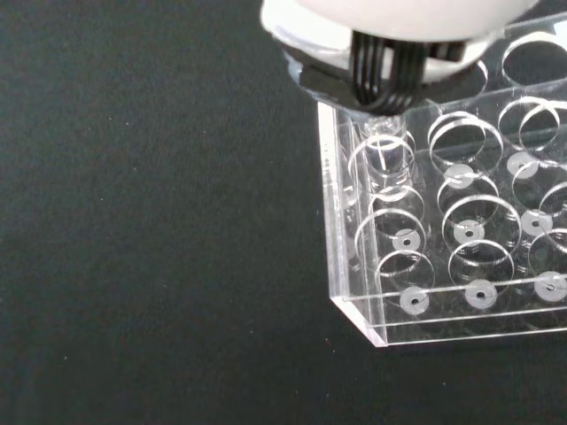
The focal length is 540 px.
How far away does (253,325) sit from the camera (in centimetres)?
22.6

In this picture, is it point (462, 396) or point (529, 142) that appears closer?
point (462, 396)

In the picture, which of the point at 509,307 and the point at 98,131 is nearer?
the point at 509,307

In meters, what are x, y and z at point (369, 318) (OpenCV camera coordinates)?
(0.027, 0.034, 0.176)

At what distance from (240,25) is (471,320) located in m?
0.193

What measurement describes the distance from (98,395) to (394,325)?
0.427ft

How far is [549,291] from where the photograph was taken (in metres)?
0.196

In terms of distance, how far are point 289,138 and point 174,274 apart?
8.3 centimetres

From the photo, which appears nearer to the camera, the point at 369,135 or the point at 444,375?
the point at 444,375

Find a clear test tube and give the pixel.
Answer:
[383, 149]

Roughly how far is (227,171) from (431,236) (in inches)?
3.99

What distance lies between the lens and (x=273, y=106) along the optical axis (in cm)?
26.6

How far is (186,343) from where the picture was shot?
9.15 inches

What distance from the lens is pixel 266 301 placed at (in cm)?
22.9

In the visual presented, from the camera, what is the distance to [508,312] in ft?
0.650

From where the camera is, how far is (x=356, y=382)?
0.673 ft

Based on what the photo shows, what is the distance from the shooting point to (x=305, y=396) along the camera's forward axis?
0.209 metres

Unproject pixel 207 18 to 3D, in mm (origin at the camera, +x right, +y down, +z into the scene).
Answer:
(-43, -109, 303)
